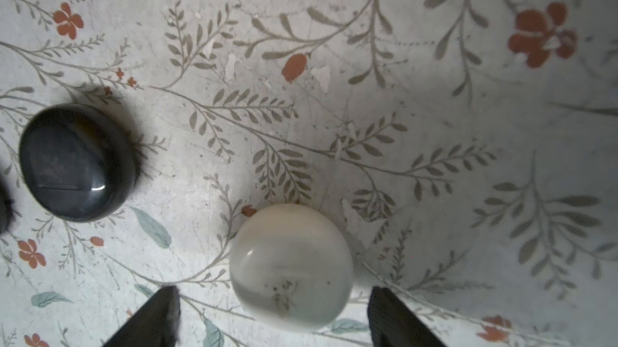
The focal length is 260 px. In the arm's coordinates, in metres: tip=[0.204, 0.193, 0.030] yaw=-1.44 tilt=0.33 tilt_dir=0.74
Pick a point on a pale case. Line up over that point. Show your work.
Pale case: at (290, 266)
Spot straight below the gripper: (279, 295)
Offset right in the picture ≈ 0.003 m
Offset up in the picture ≈ 0.011 m
Picture right, in the arm's axes = (cos(yaw), sin(yaw)) = (cos(-1.44), sin(-1.44)) = (0.130, -0.991)
Picture up, in the arm's axes = (-sin(yaw), cos(yaw)) = (0.991, 0.130)
Move = offset right × picture right + offset up × picture up = 0.003 × (0.130, -0.991) + 0.011 × (0.991, 0.130) = (0.011, -0.002) m
New position = tip + move = (0.204, 0.193) + (0.011, -0.002) = (0.215, 0.191) m
Distance to move = √(0.011² + (-0.002)²) = 0.011 m
Lined up before moving (within 0.02 m)? 0.011 < 0.02, so yes
